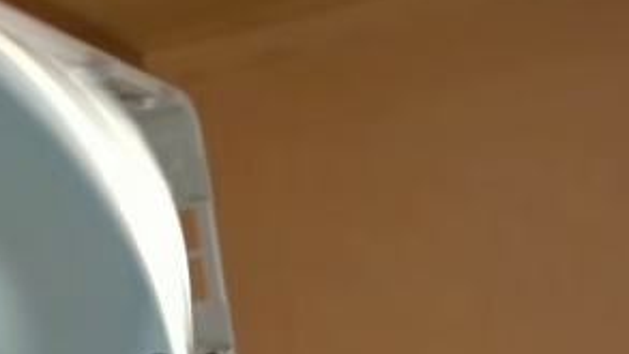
Estimate the camera's range to pixel <164, 43>. Report lengths in centimetres. No need to be exact. Format: JSON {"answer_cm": 63}
Tell me the distance from the viewpoint to pixel <460, 249>. Report lengths in centimetres. No need to be exact. Format: JSON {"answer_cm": 63}
Depth to pixel <625, 24>, please. Report lengths in centimetres. No need to be exact. Format: JSON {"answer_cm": 61}
Where along the depth axis is pixel <217, 275>, counting from the camera? Report lengths in centimetres. No need to be exact. Format: JSON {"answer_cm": 45}
Taking depth into account, what's the distance between pixel <164, 43> and pixel <217, 275>? Report lengths in centimetres. No need to be exact. Format: JSON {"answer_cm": 27}
Depth estimate for pixel <316, 260>, please. Report lengths in centimetres. No need to be exact. Format: JSON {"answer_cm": 64}
depth from camera for pixel <466, 256>
Report lengths in centimetres. No need to be exact. Format: JSON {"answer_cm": 63}
What's the z-distance of pixel <363, 316> from the camera? Report lengths in centimetres. No need to be exact. Format: JSON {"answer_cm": 64}
